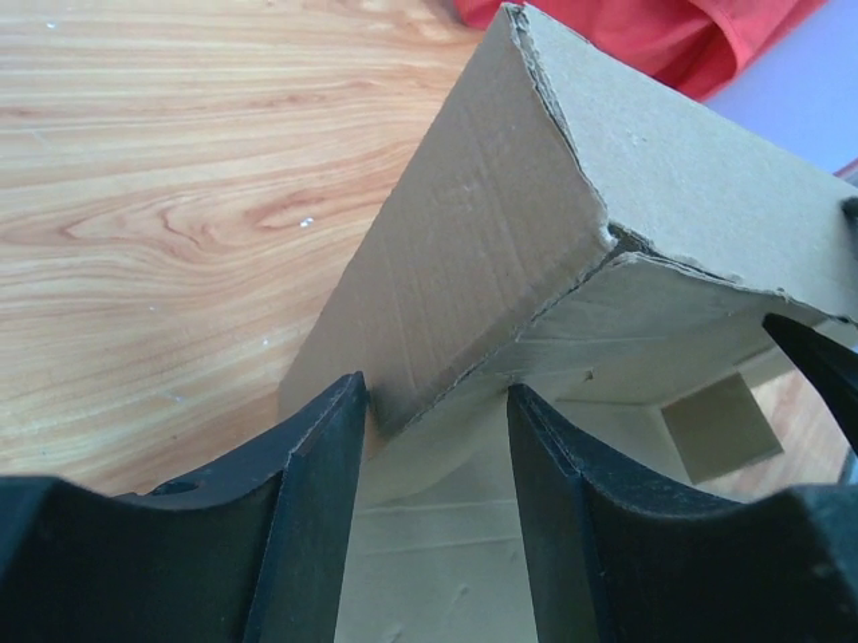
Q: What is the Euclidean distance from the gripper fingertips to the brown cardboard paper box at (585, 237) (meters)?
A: 0.073m
